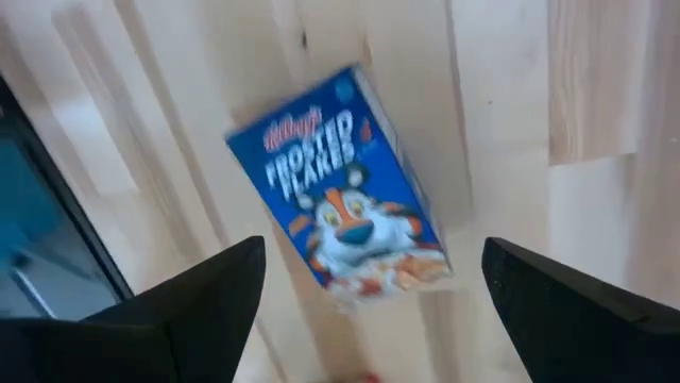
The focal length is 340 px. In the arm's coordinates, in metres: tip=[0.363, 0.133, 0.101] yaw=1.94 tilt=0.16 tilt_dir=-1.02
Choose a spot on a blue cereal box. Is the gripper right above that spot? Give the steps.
Blue cereal box: pixel (342, 182)
Spot straight below the gripper: (384, 189)
Gap right in the image: about -0.019 m
Gap up in the image: about 0.003 m
Image right, in the arm's axes = (cos(yaw), sin(yaw)) = (cos(1.94), sin(1.94)) = (-0.361, 0.933)
Image up, in the arm's axes = (-sin(yaw), cos(yaw)) = (-0.933, -0.361)
Move = gap right * image right + gap up * image up = -0.019 * (-0.361, 0.933) + 0.003 * (-0.933, -0.361) = (0.004, -0.019) m
Target = tip + move = (0.363, 0.133) + (0.004, -0.019) = (0.367, 0.114) m
Length of the move = sqrt(0.004^2 + (-0.019)^2) = 0.019 m
Lined up (within 0.02 m)? 0.019 < 0.02, so yes
